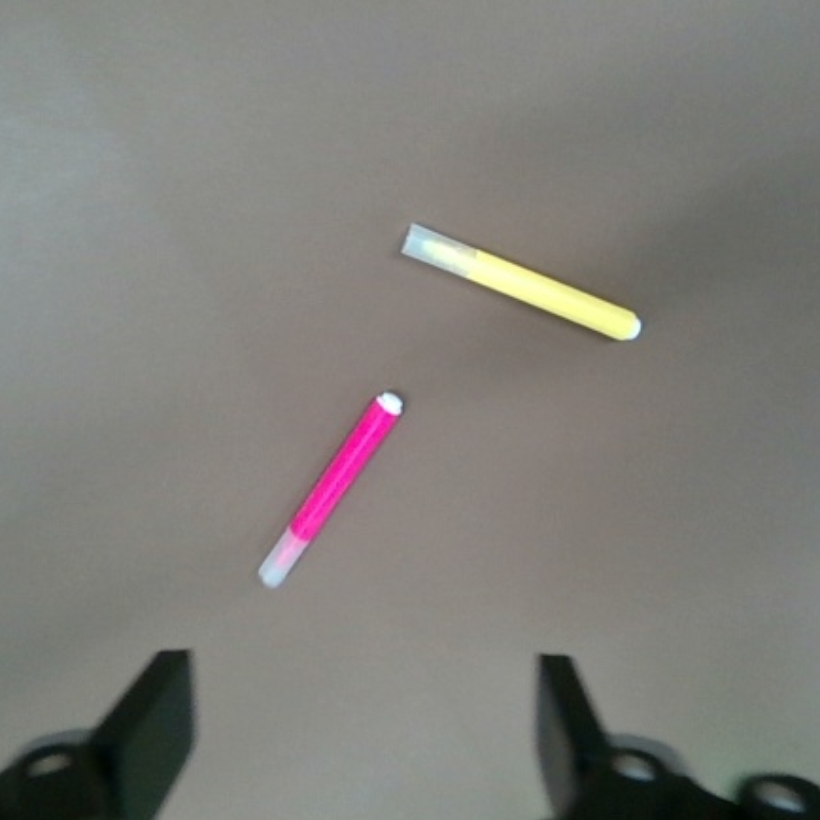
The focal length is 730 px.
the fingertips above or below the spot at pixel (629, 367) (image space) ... Below
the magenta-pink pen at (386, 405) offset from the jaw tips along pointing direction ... 24 cm
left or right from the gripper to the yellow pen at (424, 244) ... Right
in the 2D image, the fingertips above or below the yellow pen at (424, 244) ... Below
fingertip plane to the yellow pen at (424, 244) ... 21 cm
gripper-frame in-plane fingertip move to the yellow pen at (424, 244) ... Right: 2 cm, up: 12 cm
